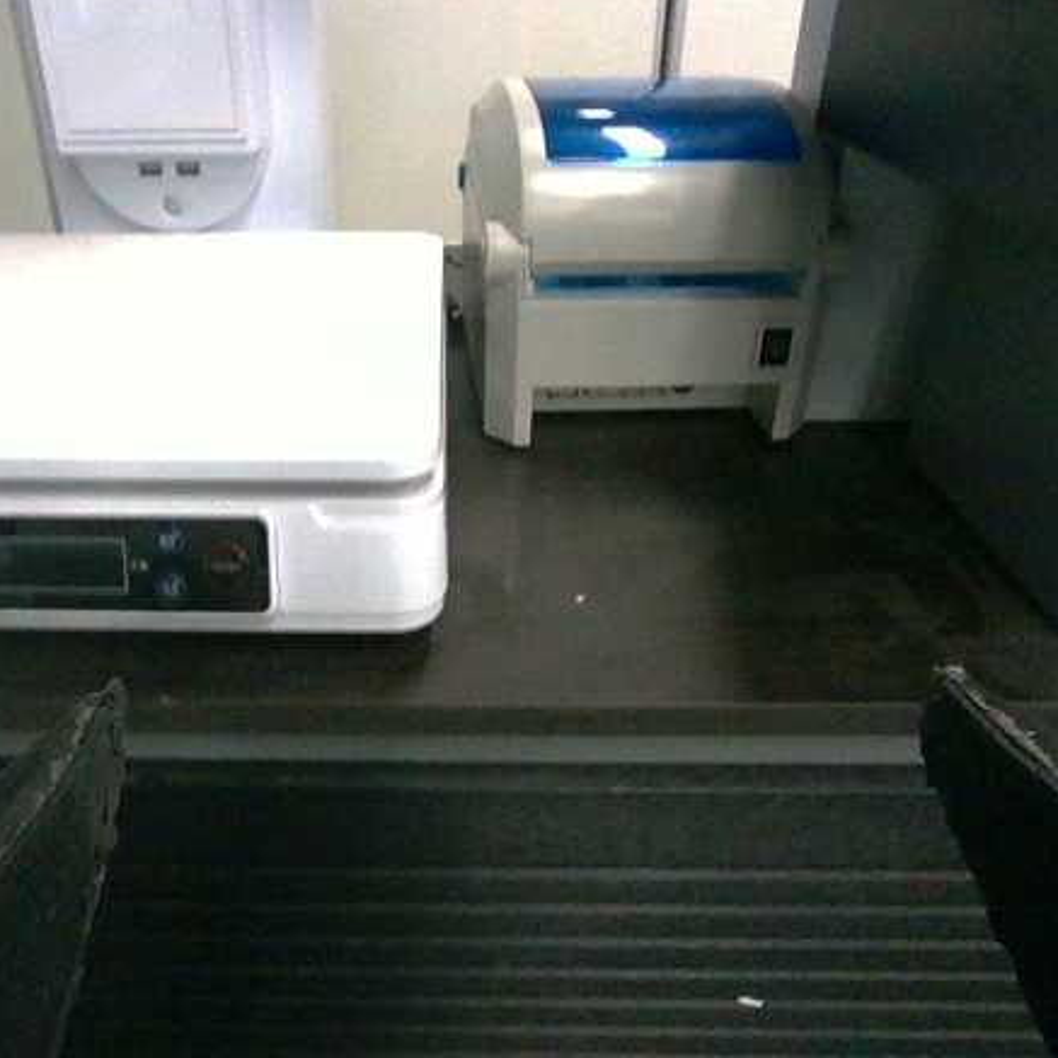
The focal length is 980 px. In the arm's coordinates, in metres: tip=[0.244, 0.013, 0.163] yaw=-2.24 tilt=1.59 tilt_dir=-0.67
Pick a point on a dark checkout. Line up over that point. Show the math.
Dark checkout: at (696, 599)
Where the gripper would land: below the image
Gap right in the image ≈ 0.105 m
Gap up in the image ≈ 0.269 m
Image right, in the arm's axes = (cos(yaw), sin(yaw)) = (cos(-2.24), sin(-2.24)) = (-0.620, -0.784)
Image up, in the arm's axes = (-sin(yaw), cos(yaw)) = (0.784, -0.620)
Move = gap right × image right + gap up × image up = 0.105 × (-0.620, -0.784) + 0.269 × (0.784, -0.620) = (0.146, -0.249) m
New position = tip + move = (0.244, 0.013) + (0.146, -0.249) = (0.390, -0.236) m
Length of the move = √(0.146² + (-0.249)²) = 0.289 m
Already lined up (within 0.02 m)? 0.289 ≥ 0.02, so no
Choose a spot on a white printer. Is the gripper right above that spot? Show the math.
White printer: at (647, 262)
Where the gripper would land: below the image
Gap right in the image ≈ 0.096 m
Gap up in the image ≈ 0.401 m
Image right, in the arm's axes = (cos(yaw), sin(yaw)) = (cos(-2.24), sin(-2.24)) = (-0.620, -0.784)
Image up, in the arm's axes = (-sin(yaw), cos(yaw)) = (0.784, -0.620)
Move = gap right × image right + gap up × image up = 0.096 × (-0.620, -0.784) + 0.401 × (0.784, -0.620) = (0.255, -0.324) m
New position = tip + move = (0.244, 0.013) + (0.255, -0.324) = (0.499, -0.311) m
Length of the move = √(0.255² + (-0.324)²) = 0.412 m
Lined up (within 0.02 m)? 0.412 ≥ 0.02, so no
